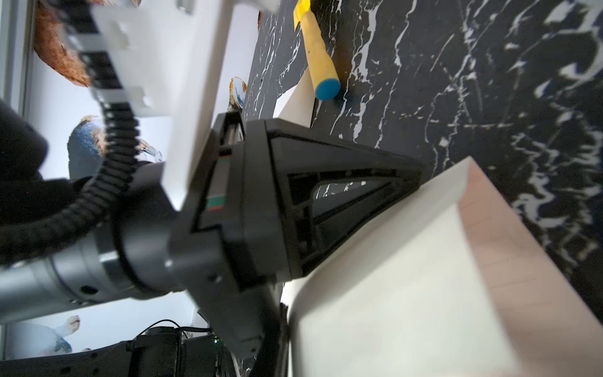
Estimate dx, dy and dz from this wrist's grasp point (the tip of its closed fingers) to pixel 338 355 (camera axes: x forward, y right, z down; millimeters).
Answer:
(5, 21, 22)

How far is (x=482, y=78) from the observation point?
0.368 ft

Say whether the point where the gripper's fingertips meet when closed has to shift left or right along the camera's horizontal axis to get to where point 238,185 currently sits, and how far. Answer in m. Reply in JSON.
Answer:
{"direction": "left", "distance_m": 0.018}

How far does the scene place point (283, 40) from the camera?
14.44 inches

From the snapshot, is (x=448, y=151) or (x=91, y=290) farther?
(x=448, y=151)

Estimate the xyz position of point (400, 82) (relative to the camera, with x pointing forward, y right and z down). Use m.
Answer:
(0.155, 0.080, -0.074)

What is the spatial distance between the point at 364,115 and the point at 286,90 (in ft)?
0.58

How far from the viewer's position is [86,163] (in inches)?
18.75

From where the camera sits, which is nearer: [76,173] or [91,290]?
[91,290]

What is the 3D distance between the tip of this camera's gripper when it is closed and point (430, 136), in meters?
0.12

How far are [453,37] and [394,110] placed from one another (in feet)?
0.16

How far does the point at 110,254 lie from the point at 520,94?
0.590 feet

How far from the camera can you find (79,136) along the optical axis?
1.511ft

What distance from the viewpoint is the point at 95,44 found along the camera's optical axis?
0.198ft

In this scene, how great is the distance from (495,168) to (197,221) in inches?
5.27

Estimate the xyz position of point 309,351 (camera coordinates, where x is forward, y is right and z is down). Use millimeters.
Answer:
(88, 7, 62)

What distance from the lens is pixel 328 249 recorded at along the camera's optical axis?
102 mm

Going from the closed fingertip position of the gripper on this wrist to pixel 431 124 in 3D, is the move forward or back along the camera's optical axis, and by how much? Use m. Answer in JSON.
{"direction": "forward", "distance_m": 0.036}

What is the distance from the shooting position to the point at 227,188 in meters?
0.07

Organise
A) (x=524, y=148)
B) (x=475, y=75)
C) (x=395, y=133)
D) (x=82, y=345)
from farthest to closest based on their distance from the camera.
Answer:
(x=82, y=345) → (x=395, y=133) → (x=475, y=75) → (x=524, y=148)

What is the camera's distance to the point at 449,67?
0.13 m

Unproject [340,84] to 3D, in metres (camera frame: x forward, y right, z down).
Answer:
(0.206, 0.047, -0.097)

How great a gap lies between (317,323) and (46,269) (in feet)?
0.29

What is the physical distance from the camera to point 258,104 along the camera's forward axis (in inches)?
16.89

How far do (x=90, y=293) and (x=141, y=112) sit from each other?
61 millimetres

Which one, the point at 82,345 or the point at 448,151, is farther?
the point at 82,345

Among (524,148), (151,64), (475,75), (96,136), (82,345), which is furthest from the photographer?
(82,345)
